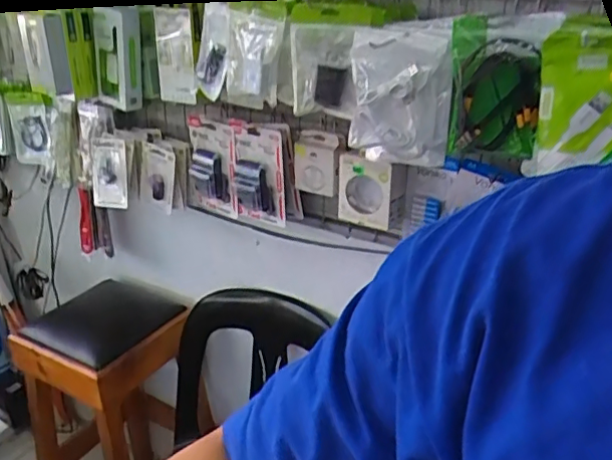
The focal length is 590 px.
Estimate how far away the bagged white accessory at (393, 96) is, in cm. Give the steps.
Endpoints: (401, 27), (401, 163)
True span ≈ 17.8 cm
Span in the image = 163 − 27 = 136 px
Distance from the camera = focal length × true span / span in the image = 590 × 17.8 / 136 = 77.2 cm
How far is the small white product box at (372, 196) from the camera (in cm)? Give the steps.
Endpoints: (341, 154), (399, 229)
True span ≈ 15.5 cm
Span in the image = √((399 − 341)² + (229 − 154)²) = 95 px
Distance from the camera = focal length × true span / span in the image = 590 × 15.5 / 95 = 96.3 cm
